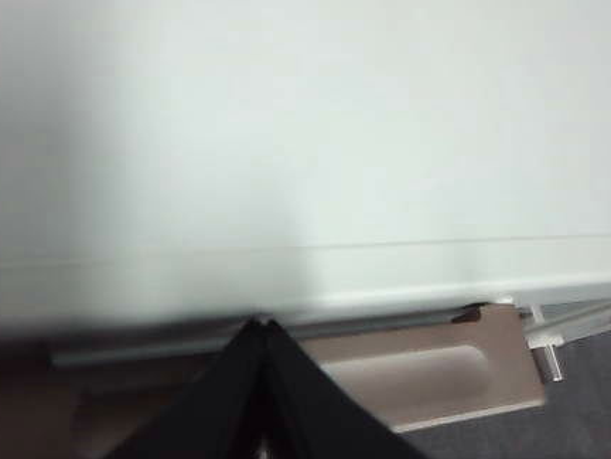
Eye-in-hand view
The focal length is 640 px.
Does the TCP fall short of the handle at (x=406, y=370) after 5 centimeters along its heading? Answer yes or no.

no

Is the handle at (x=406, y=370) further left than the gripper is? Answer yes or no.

no

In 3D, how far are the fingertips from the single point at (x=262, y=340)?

0.7 centimeters

